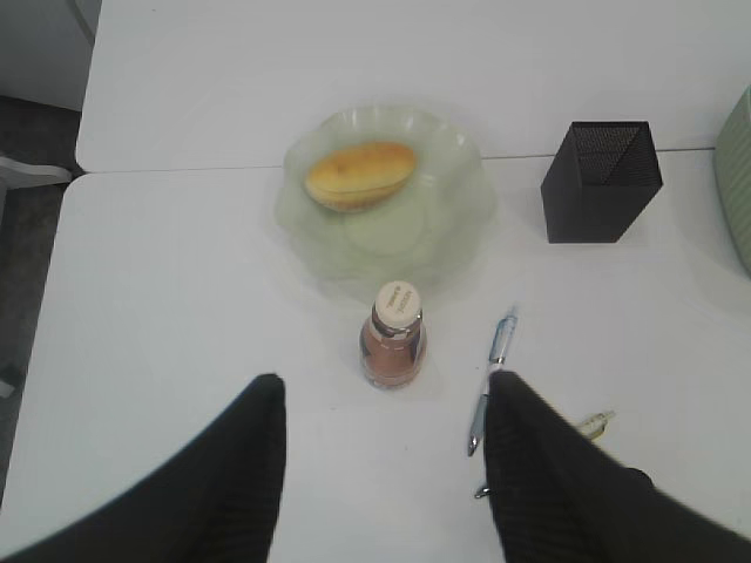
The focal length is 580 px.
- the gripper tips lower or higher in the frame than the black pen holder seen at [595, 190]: lower
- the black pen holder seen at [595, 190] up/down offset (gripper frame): 52 millimeters down
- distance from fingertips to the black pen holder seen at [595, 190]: 446 millimeters
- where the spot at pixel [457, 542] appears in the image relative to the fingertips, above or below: below
